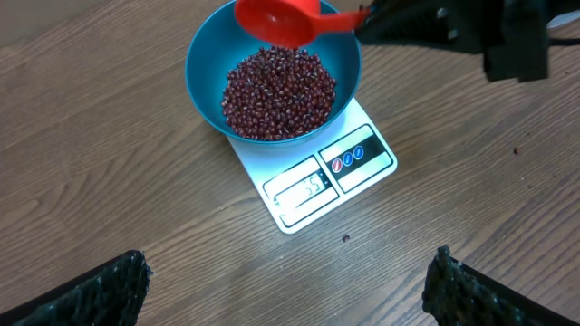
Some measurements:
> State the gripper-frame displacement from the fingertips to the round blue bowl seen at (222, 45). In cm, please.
7.4 centimeters left, 4.7 centimeters up and 27.2 centimeters forward from the fingertips.
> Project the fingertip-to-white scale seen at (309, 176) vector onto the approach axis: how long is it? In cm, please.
21.7 centimeters forward.
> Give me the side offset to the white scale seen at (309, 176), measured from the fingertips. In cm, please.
2.1 centimeters right, more or less.
